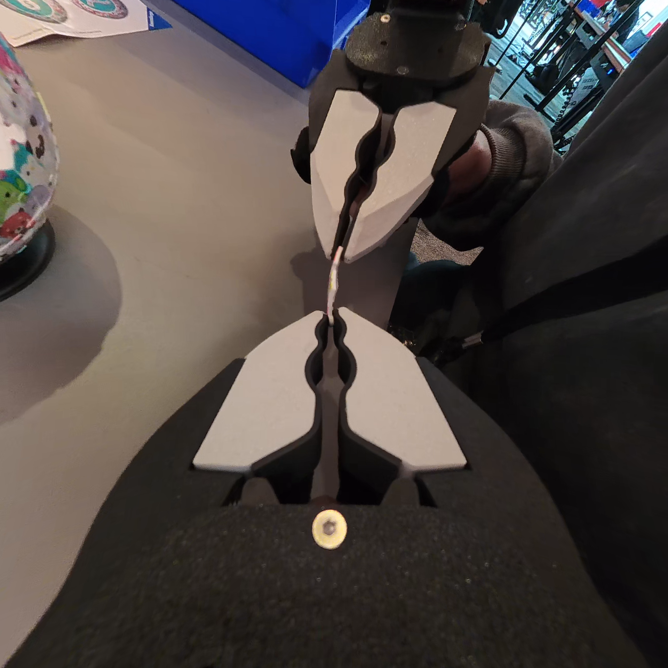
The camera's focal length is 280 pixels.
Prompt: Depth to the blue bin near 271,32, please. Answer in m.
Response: 0.298

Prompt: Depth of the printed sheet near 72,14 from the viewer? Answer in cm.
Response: 23.6

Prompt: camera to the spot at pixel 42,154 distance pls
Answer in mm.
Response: 110

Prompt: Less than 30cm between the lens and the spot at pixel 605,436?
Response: yes

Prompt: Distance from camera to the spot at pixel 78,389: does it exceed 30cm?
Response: no

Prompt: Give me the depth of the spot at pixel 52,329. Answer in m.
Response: 0.145

